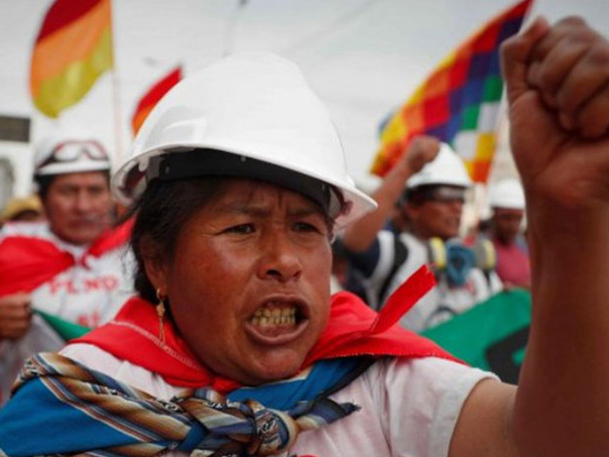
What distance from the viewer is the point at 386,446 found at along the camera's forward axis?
146cm

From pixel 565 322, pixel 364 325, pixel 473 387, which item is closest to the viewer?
pixel 565 322

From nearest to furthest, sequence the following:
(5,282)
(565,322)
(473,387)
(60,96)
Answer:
(565,322), (473,387), (5,282), (60,96)

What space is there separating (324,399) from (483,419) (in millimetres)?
350

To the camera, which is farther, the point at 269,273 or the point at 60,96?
the point at 60,96

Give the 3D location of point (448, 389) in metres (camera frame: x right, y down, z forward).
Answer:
(0.28, 0.31, 1.36)

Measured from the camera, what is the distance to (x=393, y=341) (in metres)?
1.51

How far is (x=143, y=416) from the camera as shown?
1408mm

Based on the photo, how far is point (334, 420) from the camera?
146cm

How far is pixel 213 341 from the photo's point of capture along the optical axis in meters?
1.51

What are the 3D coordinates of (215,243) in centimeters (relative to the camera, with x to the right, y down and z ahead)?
(-19, 3, 150)

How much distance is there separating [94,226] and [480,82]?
3.07 metres

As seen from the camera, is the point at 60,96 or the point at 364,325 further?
the point at 60,96

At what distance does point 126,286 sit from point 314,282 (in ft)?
3.96

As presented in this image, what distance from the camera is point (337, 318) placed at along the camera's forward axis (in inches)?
66.0

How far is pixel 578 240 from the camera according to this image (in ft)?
3.30

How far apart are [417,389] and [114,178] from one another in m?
0.90

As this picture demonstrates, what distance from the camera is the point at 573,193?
97cm

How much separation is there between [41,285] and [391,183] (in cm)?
188

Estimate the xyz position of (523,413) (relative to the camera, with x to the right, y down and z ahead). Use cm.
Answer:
(36, 30, 115)

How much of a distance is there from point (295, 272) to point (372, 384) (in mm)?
308

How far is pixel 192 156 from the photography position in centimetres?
153

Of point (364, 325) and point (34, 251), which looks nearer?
point (364, 325)
